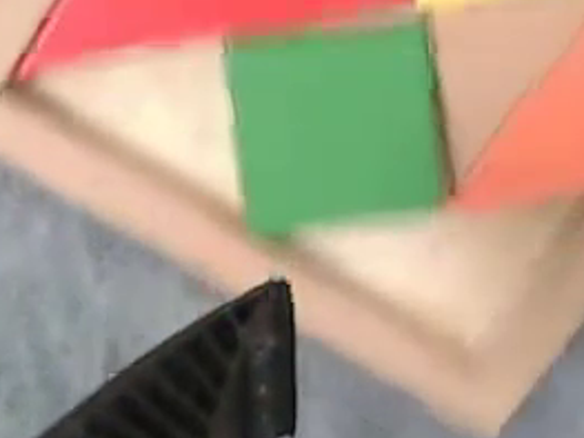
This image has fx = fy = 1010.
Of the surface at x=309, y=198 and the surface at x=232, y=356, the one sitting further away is the surface at x=309, y=198.
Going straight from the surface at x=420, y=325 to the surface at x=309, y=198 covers 4 centimeters.
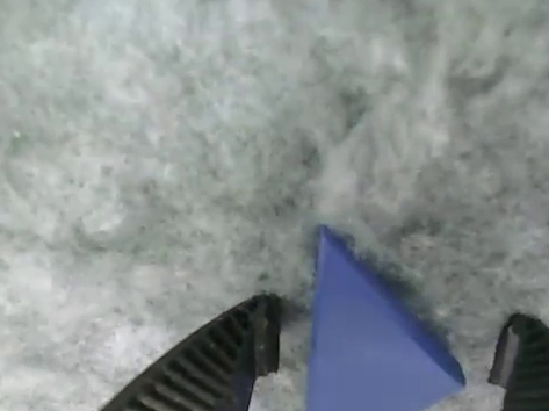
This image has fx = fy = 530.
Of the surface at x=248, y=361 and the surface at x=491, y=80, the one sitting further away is the surface at x=248, y=361.
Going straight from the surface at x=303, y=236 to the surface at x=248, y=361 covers 3 centimeters.
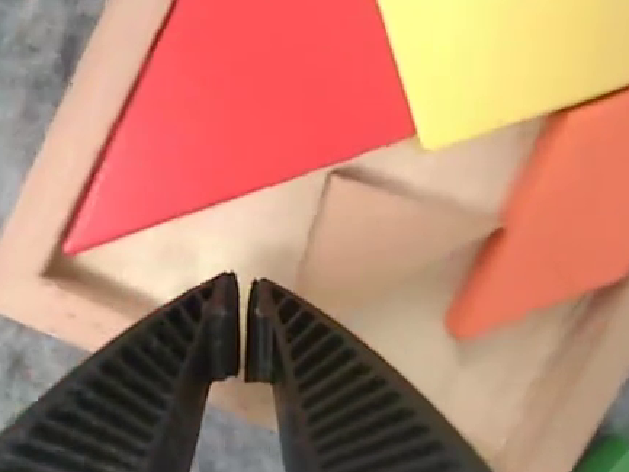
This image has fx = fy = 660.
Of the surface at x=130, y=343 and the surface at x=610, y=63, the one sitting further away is the surface at x=610, y=63.
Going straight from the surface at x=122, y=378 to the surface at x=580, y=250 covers 9 centimeters.
